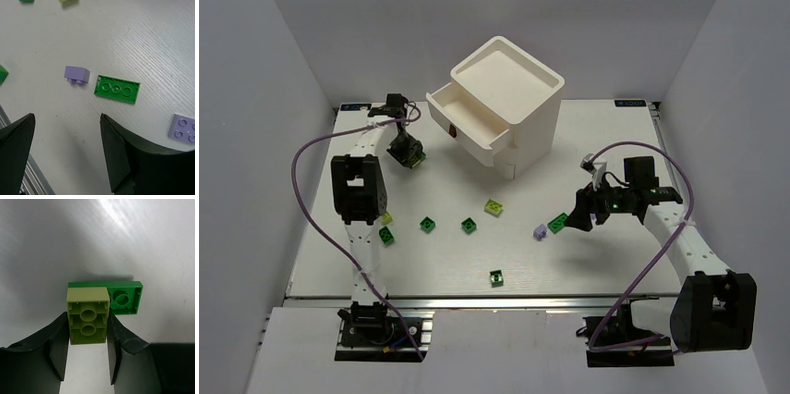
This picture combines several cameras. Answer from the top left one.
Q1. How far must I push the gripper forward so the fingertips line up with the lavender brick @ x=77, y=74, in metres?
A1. Still 0.101m.

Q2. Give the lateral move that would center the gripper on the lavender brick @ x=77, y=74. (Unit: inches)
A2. Estimate: 0.4in right.

